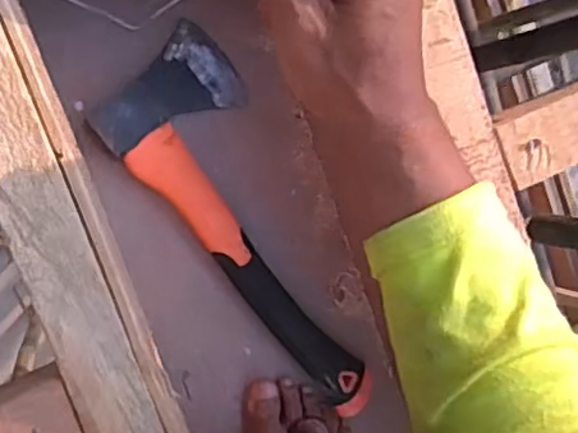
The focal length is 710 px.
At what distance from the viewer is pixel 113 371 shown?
0.426 m

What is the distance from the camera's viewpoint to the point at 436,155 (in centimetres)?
34.3

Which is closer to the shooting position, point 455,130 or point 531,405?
point 531,405

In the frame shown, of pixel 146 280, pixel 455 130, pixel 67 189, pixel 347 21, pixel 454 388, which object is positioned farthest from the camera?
pixel 146 280

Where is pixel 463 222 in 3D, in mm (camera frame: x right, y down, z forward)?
(80, 3, 334)

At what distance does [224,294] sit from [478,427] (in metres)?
0.316

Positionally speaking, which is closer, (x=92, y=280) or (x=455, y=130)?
(x=92, y=280)

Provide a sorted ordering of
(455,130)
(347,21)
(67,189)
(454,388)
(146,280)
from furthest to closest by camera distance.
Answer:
(146,280), (455,130), (67,189), (454,388), (347,21)

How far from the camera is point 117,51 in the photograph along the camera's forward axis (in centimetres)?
58.3

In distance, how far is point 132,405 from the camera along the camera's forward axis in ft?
1.413

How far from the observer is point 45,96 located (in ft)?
1.351

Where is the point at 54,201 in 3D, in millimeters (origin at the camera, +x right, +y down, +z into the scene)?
(-140, -9, 414)

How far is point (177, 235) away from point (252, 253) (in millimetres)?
67

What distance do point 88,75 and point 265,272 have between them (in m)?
0.226

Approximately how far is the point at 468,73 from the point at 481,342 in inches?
8.54

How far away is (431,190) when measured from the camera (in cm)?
33.6

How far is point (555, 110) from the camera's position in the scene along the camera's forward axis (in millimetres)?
497

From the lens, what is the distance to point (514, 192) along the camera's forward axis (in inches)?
19.31

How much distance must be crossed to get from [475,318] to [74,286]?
0.228 metres

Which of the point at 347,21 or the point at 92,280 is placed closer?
the point at 347,21

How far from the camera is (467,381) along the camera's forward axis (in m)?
0.335

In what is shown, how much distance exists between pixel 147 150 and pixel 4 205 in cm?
18.7

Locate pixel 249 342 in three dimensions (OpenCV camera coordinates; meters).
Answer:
(-0.035, 0.112, 0.627)
